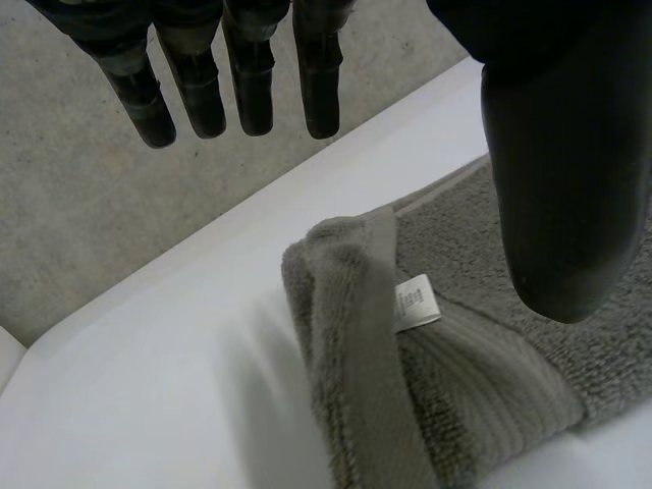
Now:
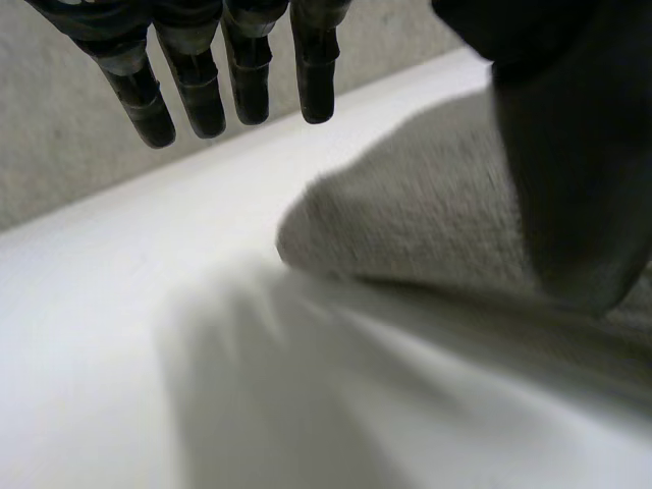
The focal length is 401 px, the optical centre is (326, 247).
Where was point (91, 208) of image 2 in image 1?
[240, 218]
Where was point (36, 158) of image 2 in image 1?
[181, 180]
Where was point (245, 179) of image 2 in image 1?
[401, 161]
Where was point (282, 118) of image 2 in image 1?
[392, 105]
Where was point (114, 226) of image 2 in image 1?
[283, 227]
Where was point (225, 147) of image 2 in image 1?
[347, 141]
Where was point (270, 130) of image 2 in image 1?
[388, 117]
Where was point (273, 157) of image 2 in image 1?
[417, 137]
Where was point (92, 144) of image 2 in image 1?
[226, 159]
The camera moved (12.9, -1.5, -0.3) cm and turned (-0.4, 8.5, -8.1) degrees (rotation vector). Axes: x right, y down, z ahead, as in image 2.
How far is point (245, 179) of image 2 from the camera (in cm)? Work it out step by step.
Match in image 1: (401, 161)
Lens distortion: small
Without the rotation = (401, 161) rotated by (0.4, -8.5, 8.1) degrees = (352, 167)
Shift in x = 352 - 245 = 107 px
Pixels from centre = 352 - 326 = 26 px
Depth = (focal length * move right - pixels from centre * move ahead) / shift = (401 * 12.9 - 26 * (-0.3)) / 107 = (5172.9 - (-7.8)) / 107 = 5180.7 / 107 = 48.4 cm
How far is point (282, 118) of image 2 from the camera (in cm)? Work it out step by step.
Match in image 1: (392, 105)
Lens distortion: small
Without the rotation = (392, 105) rotated by (0.4, -8.5, 8.1) degrees = (351, 111)
Shift in x = 351 - 282 = 69 px
Pixels from centre = 351 - 326 = 25 px
Depth = (focal length * move right - pixels from centre * move ahead) / shift = (401 * 12.9 - 25 * (-0.3)) / 69 = (5172.9 - (-7.5)) / 69 = 5180.4 / 69 = 75.1 cm
